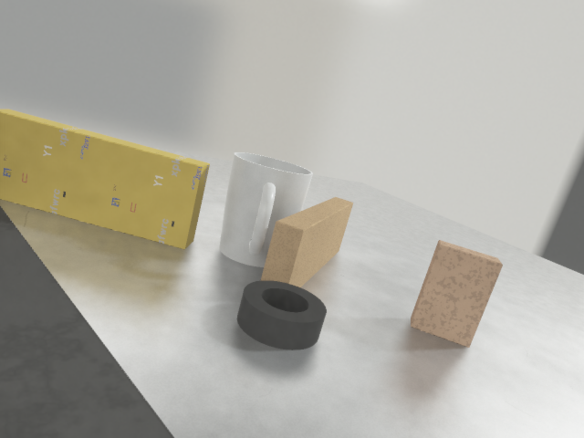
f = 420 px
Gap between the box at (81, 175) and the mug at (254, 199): 0.02 m
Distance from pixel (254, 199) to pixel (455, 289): 0.17 m
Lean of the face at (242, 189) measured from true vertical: 3°
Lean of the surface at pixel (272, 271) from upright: 0°
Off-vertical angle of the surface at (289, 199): 3°
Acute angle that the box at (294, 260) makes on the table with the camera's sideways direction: 70°
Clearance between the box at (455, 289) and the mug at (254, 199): 0.12 m
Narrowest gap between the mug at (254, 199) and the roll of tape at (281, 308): 0.04 m
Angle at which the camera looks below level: 14°
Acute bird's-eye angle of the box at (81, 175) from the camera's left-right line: 4°
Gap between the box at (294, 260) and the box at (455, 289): 0.09 m
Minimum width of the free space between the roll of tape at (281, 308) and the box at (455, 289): 0.09 m
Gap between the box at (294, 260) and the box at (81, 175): 0.08 m
